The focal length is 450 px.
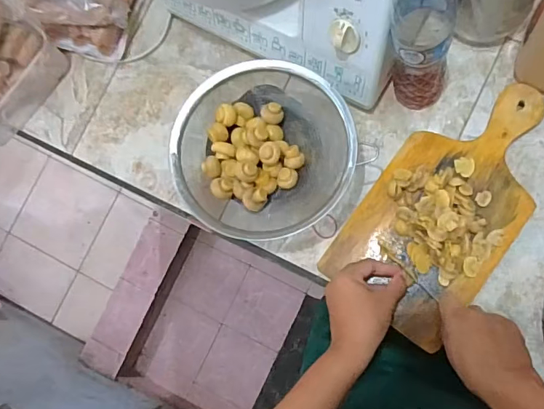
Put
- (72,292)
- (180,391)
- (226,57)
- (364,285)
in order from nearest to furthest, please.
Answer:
1. (364,285)
2. (226,57)
3. (180,391)
4. (72,292)

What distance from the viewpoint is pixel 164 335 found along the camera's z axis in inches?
57.79

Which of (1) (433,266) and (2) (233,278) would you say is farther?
(2) (233,278)

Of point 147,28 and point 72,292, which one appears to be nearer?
point 147,28

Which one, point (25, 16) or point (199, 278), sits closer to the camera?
point (25, 16)

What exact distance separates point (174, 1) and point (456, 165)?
449 millimetres

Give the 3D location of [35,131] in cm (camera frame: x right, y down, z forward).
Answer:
(-35.1, -10.7, 75.4)

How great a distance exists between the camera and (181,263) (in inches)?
57.58

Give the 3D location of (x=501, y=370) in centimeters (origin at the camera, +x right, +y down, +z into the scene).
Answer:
(22.6, 16.2, 40.8)

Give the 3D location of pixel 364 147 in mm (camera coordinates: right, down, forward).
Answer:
(128, -76, 610)

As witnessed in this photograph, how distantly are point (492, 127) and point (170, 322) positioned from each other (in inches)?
46.70

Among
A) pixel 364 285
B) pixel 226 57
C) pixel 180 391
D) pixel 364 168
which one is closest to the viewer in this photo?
pixel 364 285

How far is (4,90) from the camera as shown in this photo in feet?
2.363

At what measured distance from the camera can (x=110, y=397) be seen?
1.276 meters

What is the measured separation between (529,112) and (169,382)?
1292 mm

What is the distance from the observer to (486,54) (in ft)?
1.944

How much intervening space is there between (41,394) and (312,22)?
112.2 cm

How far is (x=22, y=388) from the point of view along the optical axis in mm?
1190

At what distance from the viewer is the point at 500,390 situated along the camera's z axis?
39.9 cm

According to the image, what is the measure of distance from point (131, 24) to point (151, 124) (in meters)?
0.162

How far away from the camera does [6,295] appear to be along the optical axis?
164.6 centimetres

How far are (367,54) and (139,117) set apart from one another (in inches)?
13.97

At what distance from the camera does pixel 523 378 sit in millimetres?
396
